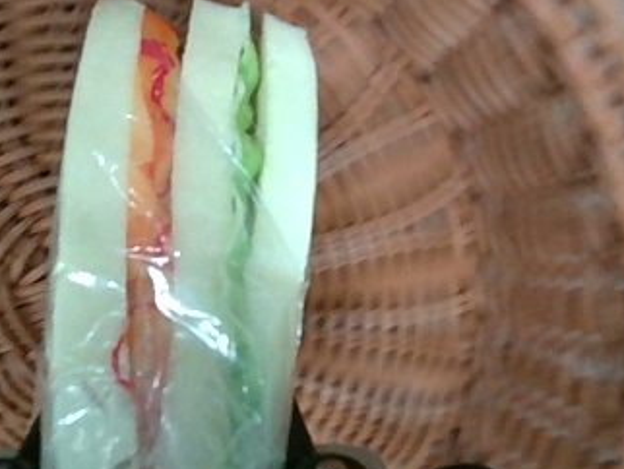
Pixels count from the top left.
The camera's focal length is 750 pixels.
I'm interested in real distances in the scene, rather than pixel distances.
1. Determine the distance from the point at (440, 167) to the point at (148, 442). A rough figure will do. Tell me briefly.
I'd say 11 centimetres.
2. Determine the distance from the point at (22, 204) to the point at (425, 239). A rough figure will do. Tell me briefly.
I'd say 11 centimetres.
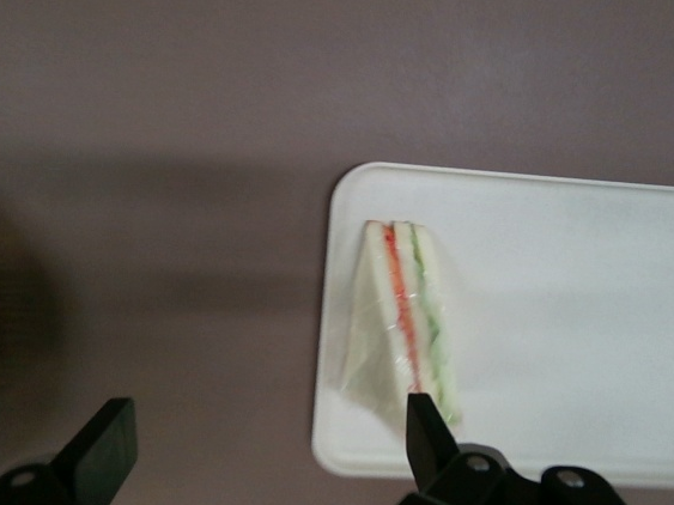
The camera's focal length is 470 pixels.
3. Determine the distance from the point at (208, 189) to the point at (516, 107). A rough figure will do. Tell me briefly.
I'd say 23 centimetres.
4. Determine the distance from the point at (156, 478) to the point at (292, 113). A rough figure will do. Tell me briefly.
I'd say 33 centimetres.
